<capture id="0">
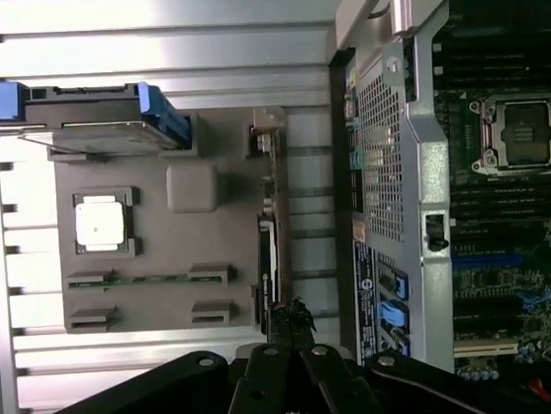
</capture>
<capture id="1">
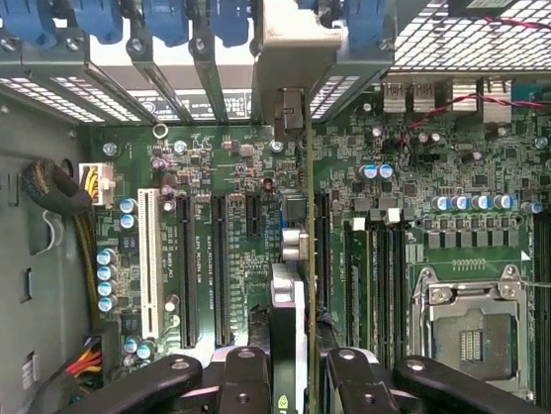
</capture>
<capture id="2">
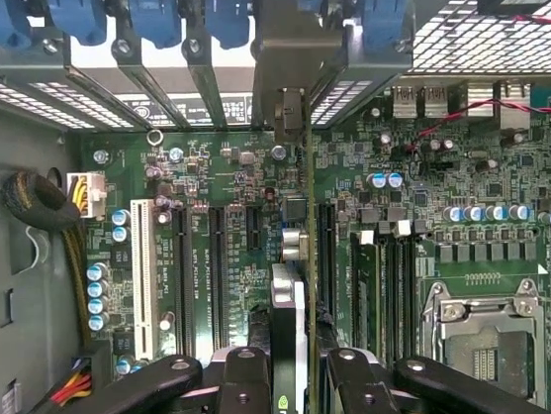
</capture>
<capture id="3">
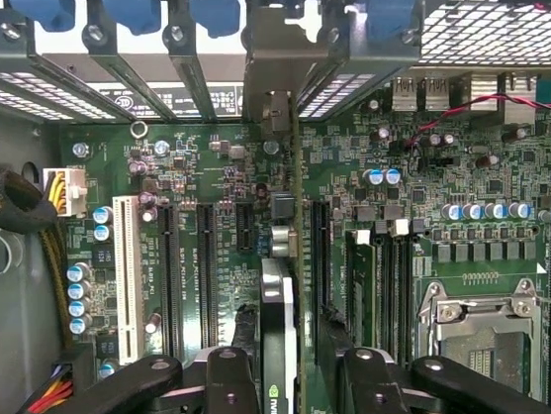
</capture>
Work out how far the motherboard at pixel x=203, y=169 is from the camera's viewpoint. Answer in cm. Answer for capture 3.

The motherboard at pixel x=203, y=169 sits 20.9 centimeters from the camera.

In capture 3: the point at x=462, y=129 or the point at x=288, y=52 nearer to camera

Between the point at x=462, y=129 and the point at x=288, y=52, the one that comes first in depth is the point at x=288, y=52.

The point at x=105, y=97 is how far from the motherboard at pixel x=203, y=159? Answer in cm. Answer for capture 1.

The distance separating the motherboard at pixel x=203, y=159 and the point at x=105, y=97 is roughly 7.6 centimeters.

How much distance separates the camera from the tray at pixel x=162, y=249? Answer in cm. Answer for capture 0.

The depth of the tray at pixel x=162, y=249 is 36.8 centimeters.

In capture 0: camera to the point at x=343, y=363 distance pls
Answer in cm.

From where the picture was taken, the point at x=343, y=363 is about 10.2 centimeters away.

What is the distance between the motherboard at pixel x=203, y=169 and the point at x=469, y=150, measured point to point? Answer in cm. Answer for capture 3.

In the real scene, the motherboard at pixel x=203, y=169 and the point at x=469, y=150 are separated by 15.0 centimeters, point to point.

